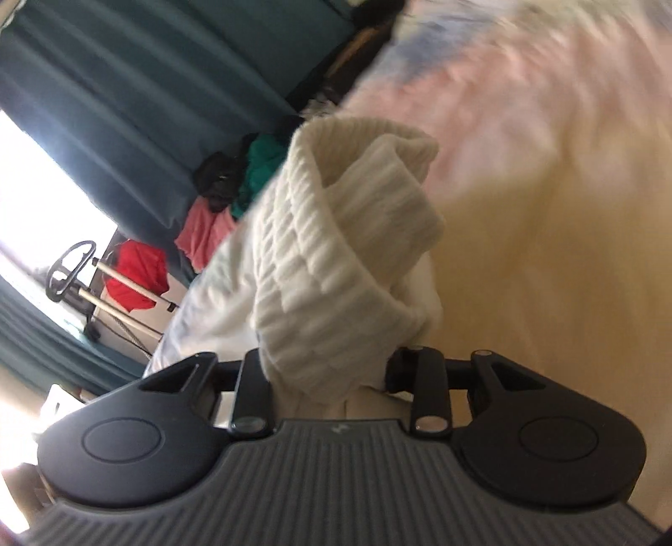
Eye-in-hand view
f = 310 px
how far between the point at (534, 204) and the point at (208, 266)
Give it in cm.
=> 51.4 centimetres.
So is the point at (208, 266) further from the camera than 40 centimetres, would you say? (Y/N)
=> Y.
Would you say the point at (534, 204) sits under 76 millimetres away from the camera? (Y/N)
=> N.
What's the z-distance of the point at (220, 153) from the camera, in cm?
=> 137.0 centimetres.
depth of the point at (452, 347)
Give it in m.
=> 0.164 metres.
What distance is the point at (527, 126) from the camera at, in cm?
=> 19.4 centimetres.
